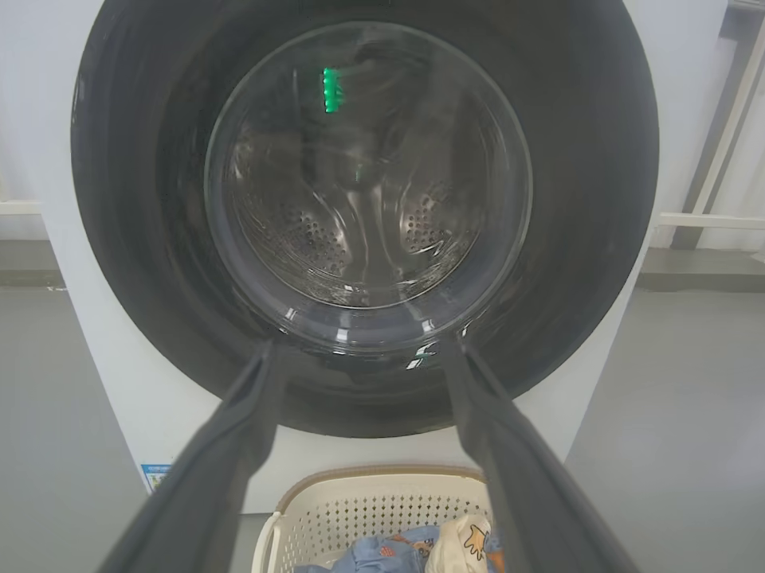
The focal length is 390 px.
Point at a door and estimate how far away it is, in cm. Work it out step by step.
Location: (584, 200)
Opposite edges: (82, 219), (649, 219)
Size in the image = 649 - 82 = 567 px
Real size ≈ 48.5 cm
Depth = focal length * real size / size in the image = 390 * 48.5 / 567 = 33.4 cm
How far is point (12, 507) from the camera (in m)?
0.575
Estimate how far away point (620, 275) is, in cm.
35.8
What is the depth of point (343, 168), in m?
0.383
